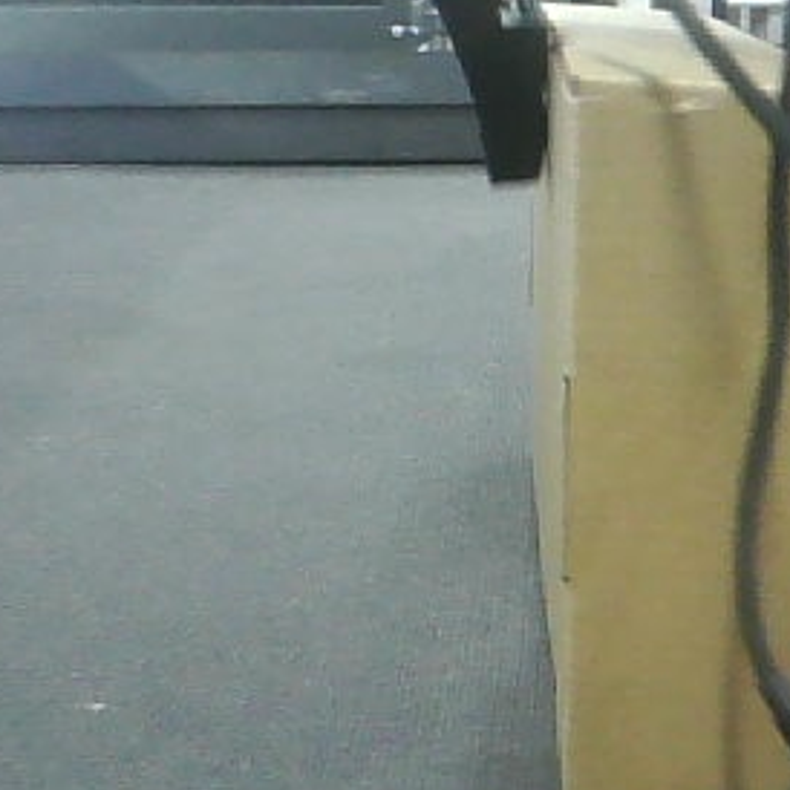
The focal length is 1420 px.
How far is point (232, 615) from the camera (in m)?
0.41
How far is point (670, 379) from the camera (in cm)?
26.9
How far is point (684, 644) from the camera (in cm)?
29.0
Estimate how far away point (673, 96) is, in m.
0.25
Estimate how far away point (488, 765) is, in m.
0.34
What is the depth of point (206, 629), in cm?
40.7
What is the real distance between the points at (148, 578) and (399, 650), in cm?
9.8
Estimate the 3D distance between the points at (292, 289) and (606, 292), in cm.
52.3
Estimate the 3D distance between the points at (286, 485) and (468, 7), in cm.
22.5
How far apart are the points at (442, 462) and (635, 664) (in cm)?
25.9
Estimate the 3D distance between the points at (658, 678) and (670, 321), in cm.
7.5
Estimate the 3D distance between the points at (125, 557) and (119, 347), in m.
0.25
